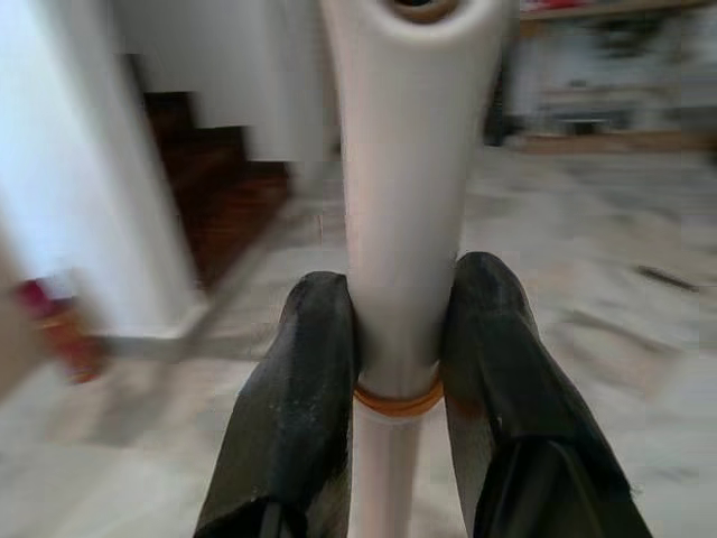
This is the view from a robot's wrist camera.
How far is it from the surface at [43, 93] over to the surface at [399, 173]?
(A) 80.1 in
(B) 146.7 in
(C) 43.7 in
C
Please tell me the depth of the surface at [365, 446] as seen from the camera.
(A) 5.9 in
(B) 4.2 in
B
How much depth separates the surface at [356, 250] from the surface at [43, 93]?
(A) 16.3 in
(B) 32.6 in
B
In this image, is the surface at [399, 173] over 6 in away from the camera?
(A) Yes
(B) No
B
